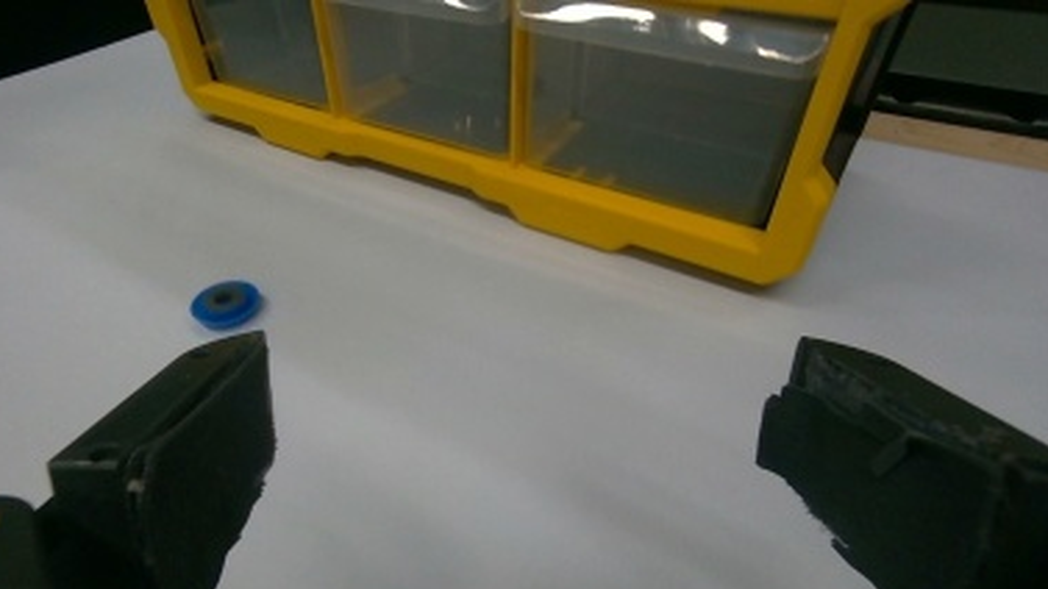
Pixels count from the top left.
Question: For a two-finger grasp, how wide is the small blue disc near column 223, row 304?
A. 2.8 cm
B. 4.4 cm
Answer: A

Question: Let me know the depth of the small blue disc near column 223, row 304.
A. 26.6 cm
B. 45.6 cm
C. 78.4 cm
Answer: A

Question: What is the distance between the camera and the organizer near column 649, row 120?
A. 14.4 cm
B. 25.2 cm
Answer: B

